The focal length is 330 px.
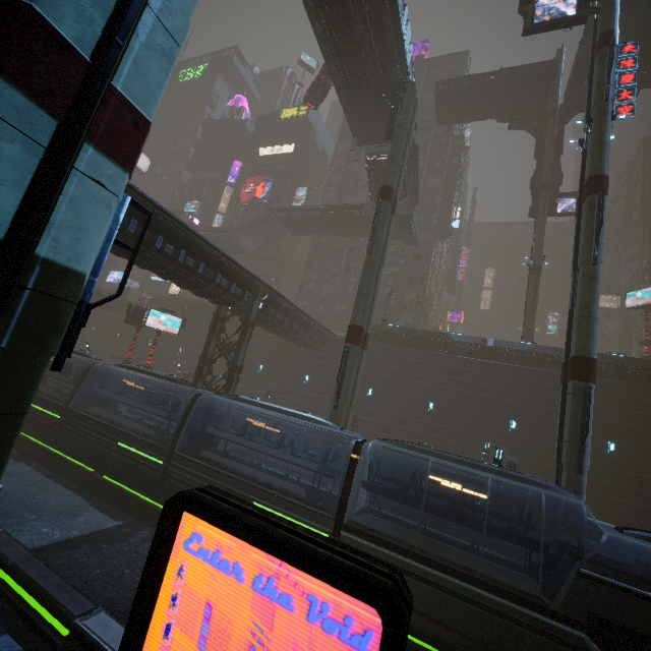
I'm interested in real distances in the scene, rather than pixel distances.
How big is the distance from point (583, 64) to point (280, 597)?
4686cm

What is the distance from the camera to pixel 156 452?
15.1 metres

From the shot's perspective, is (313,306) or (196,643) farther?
(313,306)

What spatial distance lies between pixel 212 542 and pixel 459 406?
2085cm

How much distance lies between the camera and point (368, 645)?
404 inches

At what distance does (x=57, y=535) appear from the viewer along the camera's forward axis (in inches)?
471

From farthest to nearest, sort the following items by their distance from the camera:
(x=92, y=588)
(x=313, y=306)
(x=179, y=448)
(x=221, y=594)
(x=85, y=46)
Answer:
1. (x=313, y=306)
2. (x=179, y=448)
3. (x=221, y=594)
4. (x=92, y=588)
5. (x=85, y=46)

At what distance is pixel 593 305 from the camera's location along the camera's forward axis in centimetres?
1426

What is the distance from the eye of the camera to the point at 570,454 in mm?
13195

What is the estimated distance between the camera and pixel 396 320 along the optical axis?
42594 mm

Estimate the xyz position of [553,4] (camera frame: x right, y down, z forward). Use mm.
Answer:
(13702, -19257, 19531)

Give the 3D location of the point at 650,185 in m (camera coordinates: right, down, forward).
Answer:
(51.14, -22.01, 51.22)

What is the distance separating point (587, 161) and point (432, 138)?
37.3 metres

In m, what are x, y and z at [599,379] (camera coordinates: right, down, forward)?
(20.16, 4.00, 23.94)

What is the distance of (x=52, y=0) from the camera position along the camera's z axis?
4.61 m

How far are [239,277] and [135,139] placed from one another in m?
13.7

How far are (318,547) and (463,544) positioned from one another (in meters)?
12.2

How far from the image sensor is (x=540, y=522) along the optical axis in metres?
23.1

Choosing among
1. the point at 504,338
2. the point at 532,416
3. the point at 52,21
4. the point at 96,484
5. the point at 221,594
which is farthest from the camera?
the point at 504,338

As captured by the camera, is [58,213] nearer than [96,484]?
Yes

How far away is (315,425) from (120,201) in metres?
27.8

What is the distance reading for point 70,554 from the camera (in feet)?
36.4
